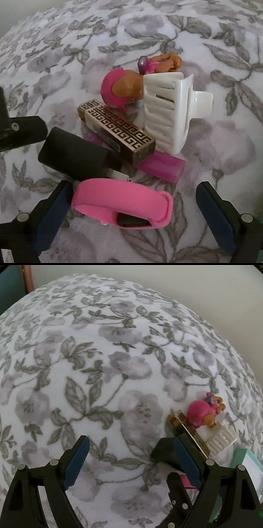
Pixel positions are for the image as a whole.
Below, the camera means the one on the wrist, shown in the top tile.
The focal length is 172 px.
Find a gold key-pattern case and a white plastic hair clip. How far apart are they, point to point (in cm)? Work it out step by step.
Gold key-pattern case: pixel (118, 133), depth ≈ 12.2 cm
White plastic hair clip: pixel (168, 110), depth ≈ 10.3 cm
Difference in the image plane ≈ 3.5 cm
Depth difference = 12.2 - 10.3 = 1.9 cm
Distance = √(difference in the image plane² + depth difference²) = √(3.5² + 1.9²) = 4.0 cm
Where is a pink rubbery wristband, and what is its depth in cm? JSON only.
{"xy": [123, 207], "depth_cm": 8.4}
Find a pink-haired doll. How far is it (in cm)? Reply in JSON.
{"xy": [122, 87], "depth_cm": 12.9}
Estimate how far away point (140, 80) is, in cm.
13.3
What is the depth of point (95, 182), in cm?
9.2
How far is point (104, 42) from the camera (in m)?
0.218
